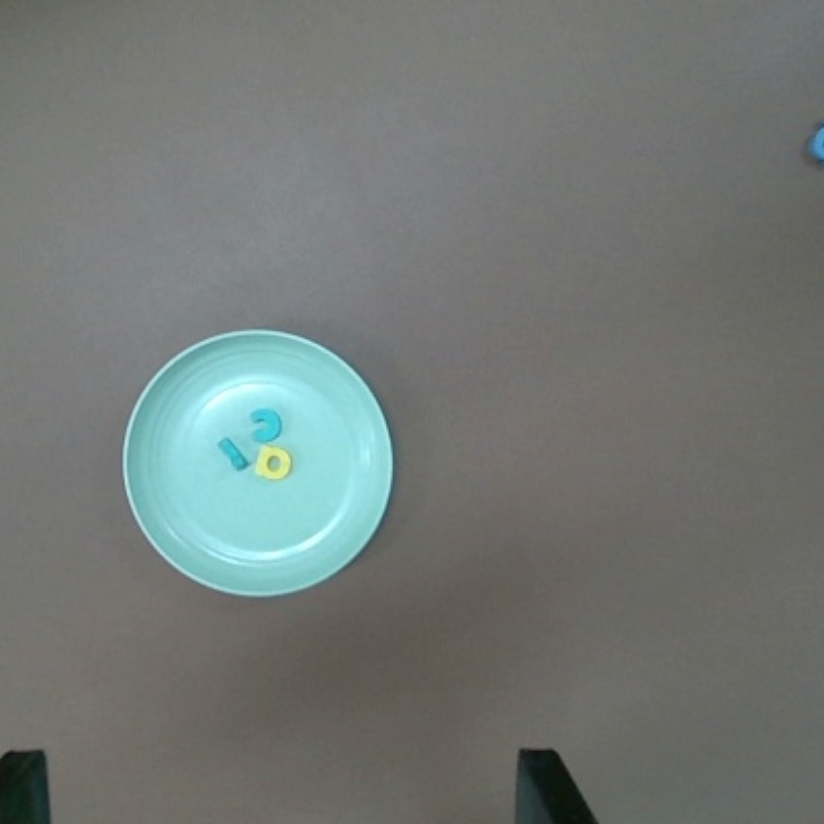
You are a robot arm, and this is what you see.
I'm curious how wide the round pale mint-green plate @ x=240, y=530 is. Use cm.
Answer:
19.7 centimetres
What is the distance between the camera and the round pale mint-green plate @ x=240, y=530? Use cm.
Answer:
60.4 centimetres
